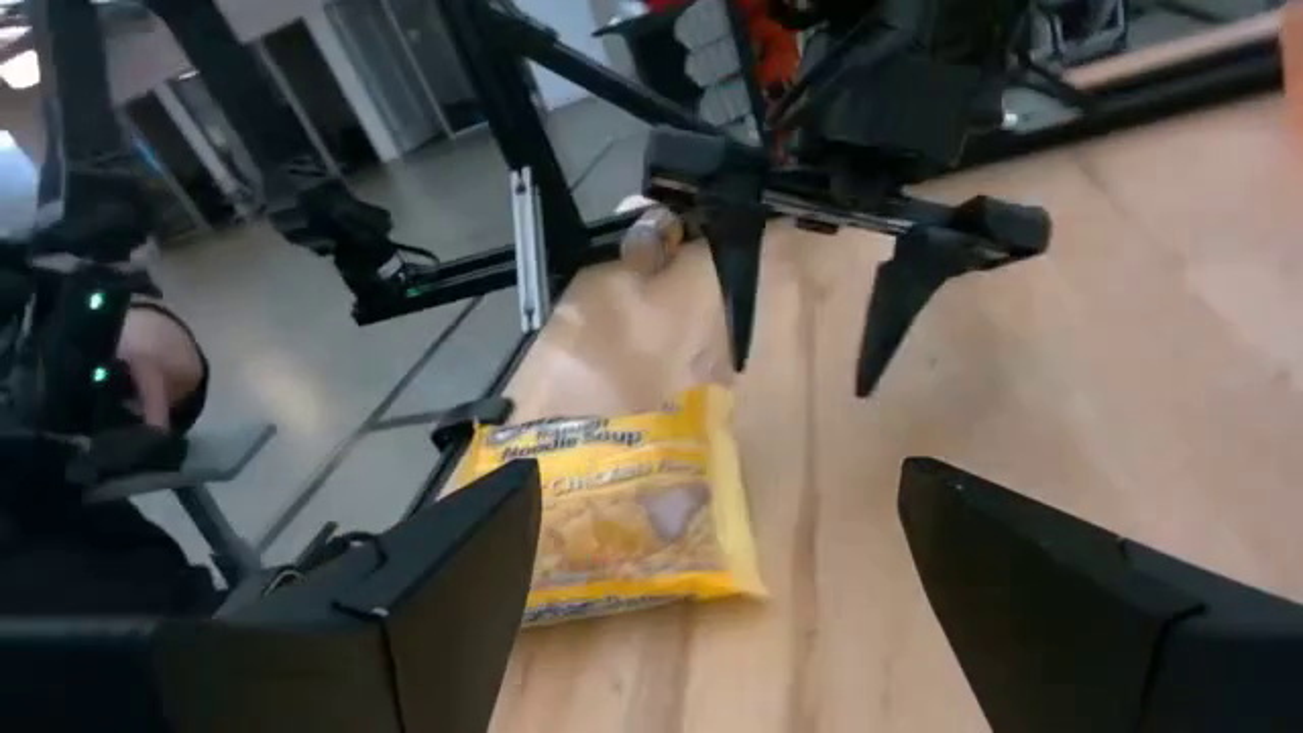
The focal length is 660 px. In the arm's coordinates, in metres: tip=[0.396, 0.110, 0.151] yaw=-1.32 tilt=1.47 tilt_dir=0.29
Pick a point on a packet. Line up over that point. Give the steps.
Packet: pixel (609, 508)
Where the gripper would land: below the image
Error right in the image ≈ -0.068 m
Error up in the image ≈ 0.136 m
Image right, in the arm's axes = (cos(yaw), sin(yaw)) = (cos(-1.32), sin(-1.32)) = (0.248, -0.969)
Image up, in the arm's axes = (-sin(yaw), cos(yaw)) = (0.969, 0.248)
Move = error right × image right + error up × image up = -0.068 × (0.248, -0.969) + 0.136 × (0.969, 0.248) = (0.115, 0.100) m
Target = tip + move = (0.396, 0.110) + (0.115, 0.100) = (0.511, 0.210) m
Length of the move = √(0.115² + 0.100²) = 0.152 m
Lined up before moving (within 0.02 m)? 0.152 ≥ 0.02, so no
